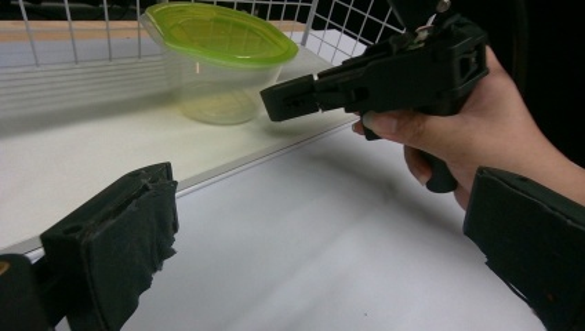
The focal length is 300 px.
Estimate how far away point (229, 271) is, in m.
0.165
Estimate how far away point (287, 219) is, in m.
0.204
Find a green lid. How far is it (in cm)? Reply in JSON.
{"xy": [211, 32], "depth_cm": 24.2}
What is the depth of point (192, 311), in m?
0.145
